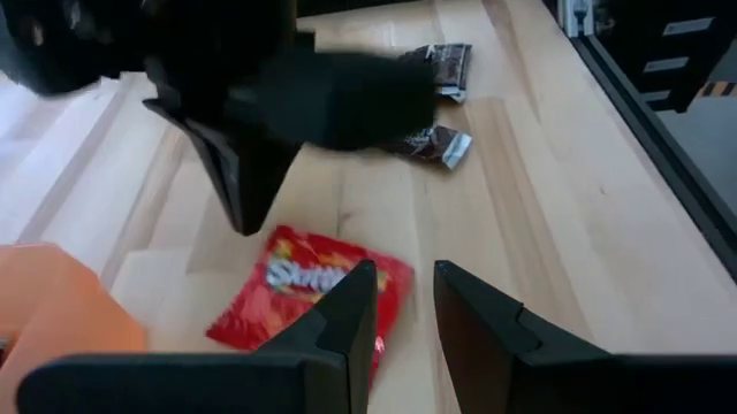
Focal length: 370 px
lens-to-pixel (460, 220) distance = 20.9 centimetres
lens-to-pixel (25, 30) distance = 9.8 centimetres
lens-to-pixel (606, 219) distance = 19.6 centimetres
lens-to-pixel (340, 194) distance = 23.3 centimetres
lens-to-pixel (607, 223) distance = 19.5 centimetres
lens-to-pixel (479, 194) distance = 21.8 centimetres
